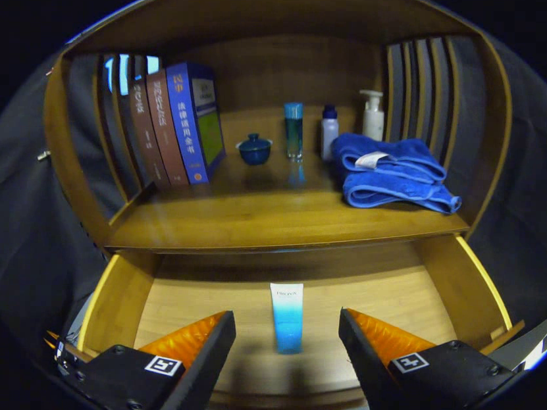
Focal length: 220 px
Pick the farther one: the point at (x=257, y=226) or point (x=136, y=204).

Point (x=136, y=204)

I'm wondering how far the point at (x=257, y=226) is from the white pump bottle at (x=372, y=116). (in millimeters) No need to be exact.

Roughly 351 millimeters

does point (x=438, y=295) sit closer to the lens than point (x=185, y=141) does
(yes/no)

Yes

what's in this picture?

a gripper with two orange-padded fingers faces a wooden cabinet that has books, a small lidded pot, some bottles and folded towels on its shelf, with a tube in the open drawer below.

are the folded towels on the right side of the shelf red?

no, the towels are blue.

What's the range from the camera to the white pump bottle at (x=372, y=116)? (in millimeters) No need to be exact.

Roughly 380 millimeters

